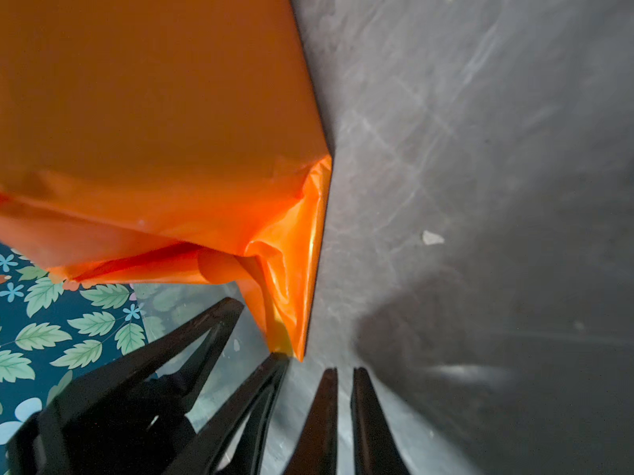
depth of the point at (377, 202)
roughly 3.2 inches
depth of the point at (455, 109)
roughly 2.3 inches
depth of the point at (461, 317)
roughly 2.7 inches
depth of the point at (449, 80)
roughly 2.3 inches
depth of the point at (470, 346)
roughly 2.7 inches
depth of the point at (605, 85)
roughly 1.6 inches
